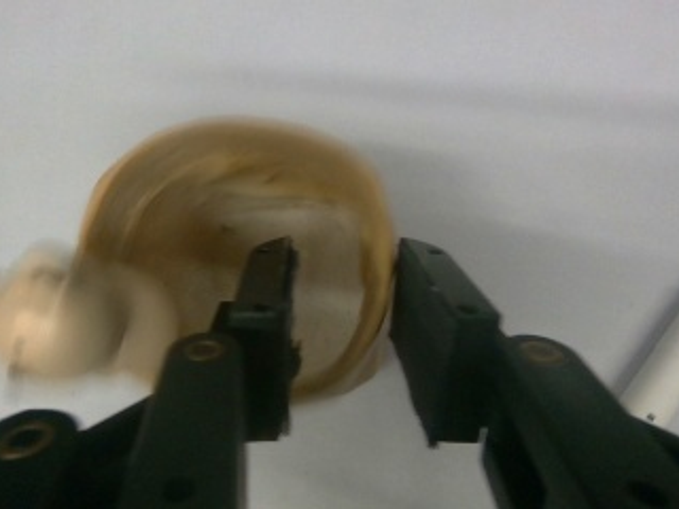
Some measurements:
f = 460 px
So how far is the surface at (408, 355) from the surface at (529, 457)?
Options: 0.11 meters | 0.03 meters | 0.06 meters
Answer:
0.03 meters
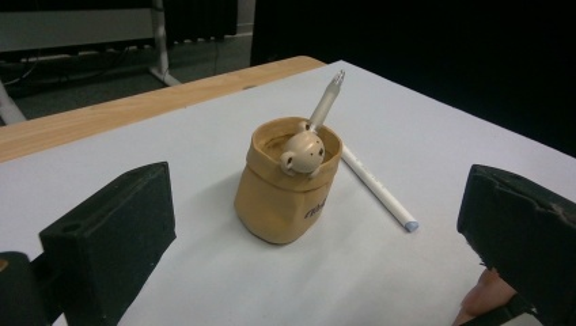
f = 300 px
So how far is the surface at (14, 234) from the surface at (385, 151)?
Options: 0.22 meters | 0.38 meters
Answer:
0.38 meters
